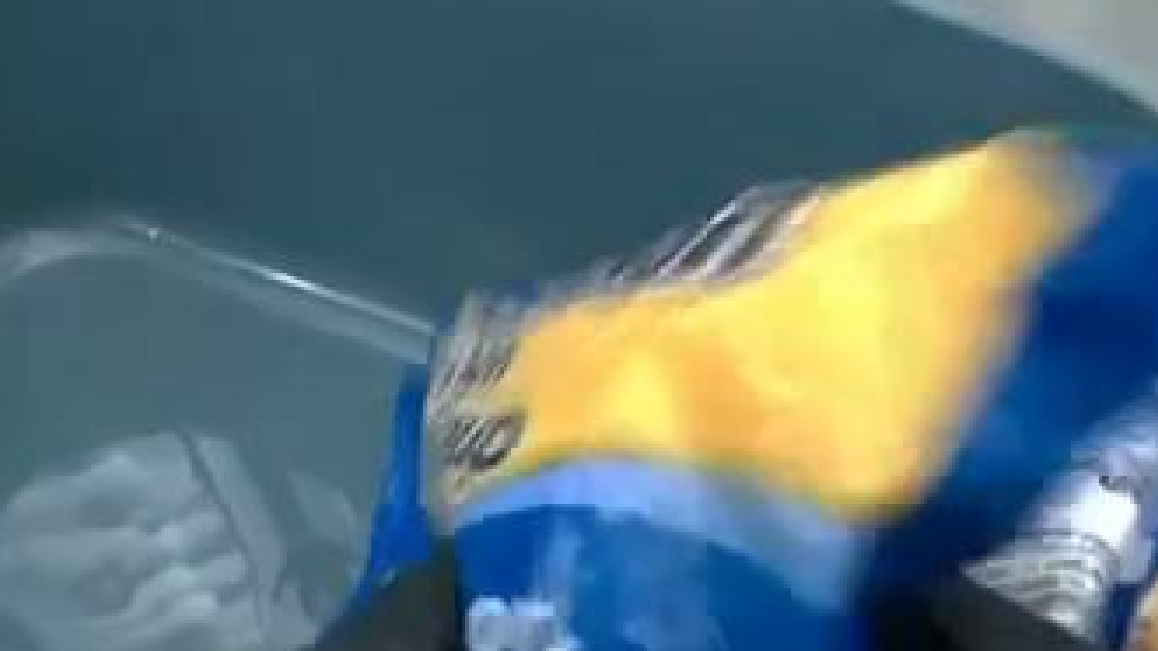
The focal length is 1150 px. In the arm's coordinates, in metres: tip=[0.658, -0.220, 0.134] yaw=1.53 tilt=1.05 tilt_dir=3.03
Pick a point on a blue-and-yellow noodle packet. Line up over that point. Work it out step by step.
Blue-and-yellow noodle packet: pixel (820, 442)
Spot straight below the gripper: (647, 604)
Error right in the picture ≈ 0.007 m
Error up in the picture ≈ -0.003 m
Picture right, in the arm's axes = (cos(yaw), sin(yaw)) = (cos(1.53), sin(1.53)) = (0.041, 0.999)
Picture up, in the arm's axes = (-sin(yaw), cos(yaw)) = (-0.999, 0.041)
Move = error right * picture right + error up * picture up = 0.007 * (0.041, 0.999) + (-0.003) * (-0.999, 0.041) = (0.003, 0.007) m
New position = tip + move = (0.658, -0.220) + (0.003, 0.007) = (0.661, -0.213) m
Length of the move = sqrt(0.003^2 + 0.007^2) = 0.008 m
Lined up before the move (within 0.02 m)? 0.008 < 0.02, so yes
